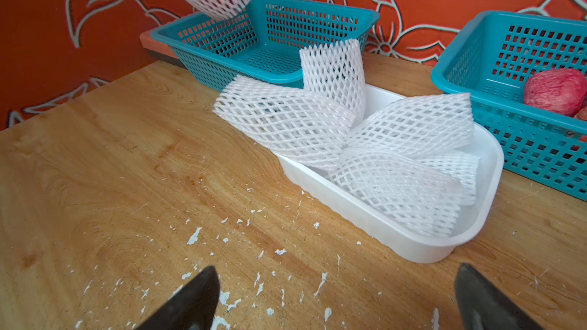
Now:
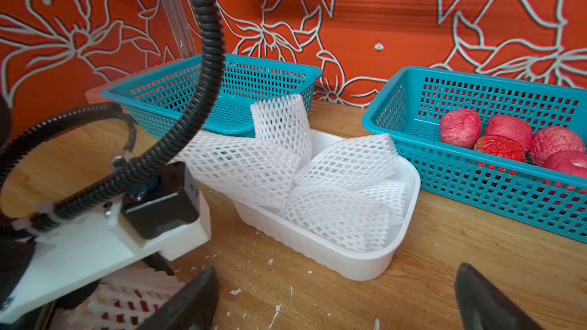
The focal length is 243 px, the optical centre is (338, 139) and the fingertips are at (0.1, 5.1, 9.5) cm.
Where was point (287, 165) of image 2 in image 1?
[340, 124]
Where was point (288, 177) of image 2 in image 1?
[341, 137]
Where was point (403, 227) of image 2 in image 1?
[481, 210]
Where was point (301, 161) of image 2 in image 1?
[355, 120]
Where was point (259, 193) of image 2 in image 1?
[308, 152]
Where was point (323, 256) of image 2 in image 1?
[374, 229]
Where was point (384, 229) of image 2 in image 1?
[454, 210]
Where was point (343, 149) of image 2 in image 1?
[407, 109]
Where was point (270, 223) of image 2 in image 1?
[316, 185]
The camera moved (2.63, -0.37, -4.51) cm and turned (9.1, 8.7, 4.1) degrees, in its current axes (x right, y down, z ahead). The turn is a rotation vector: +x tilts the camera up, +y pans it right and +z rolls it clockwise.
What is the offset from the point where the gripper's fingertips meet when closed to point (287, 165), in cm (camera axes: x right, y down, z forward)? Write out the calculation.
Match in image 1: (340, 124)
Lens distortion: small
Corrected for the turn = (340, 124) rotated by (-9.1, -8.7, -4.1) degrees = (303, 164)
Shift in x = 303 - 287 = 16 px
Pixels from centre = 303 - 338 = -35 px
Depth = (focal length * move right - pixels from centre * move ahead) / shift = (243 * 2.63 - (-35) * (-4.51)) / 16 = (639.09 - 157.85) / 16 = 481.24 / 16 = 30.1 cm
Right of the camera: about -6.3 cm
Down from the camera: about 3.0 cm
Offset = (right, down, depth) - fingertips = (-6.3, 3.0, 30.1) - (0.1, 5.1, 9.5) = (-6.4, -2.1, 20.6) cm
Is that point where the fingertips would close? no
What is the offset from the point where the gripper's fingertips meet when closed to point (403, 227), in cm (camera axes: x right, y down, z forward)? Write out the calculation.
Match in image 1: (481, 210)
Lens distortion: small
Corrected for the turn = (481, 210) rotated by (-9.1, -8.7, -4.1) degrees = (447, 238)
Shift in x = 447 - 403 = 44 px
Pixels from centre = 447 - 338 = 109 px
Depth = (focal length * move right - pixels from centre * move ahead) / shift = (243 * 2.63 - 109 * (-4.51)) / 44 = (639.09 - (-491.59)) / 44 = 1130.68 / 44 = 25.7 cm
Right of the camera: about 6.9 cm
Down from the camera: about 8.7 cm
Offset = (right, down, depth) - fingertips = (6.9, 8.7, 25.7) - (0.1, 5.1, 9.5) = (6.8, 3.6, 16.2) cm
Is that point where the fingertips would close? no
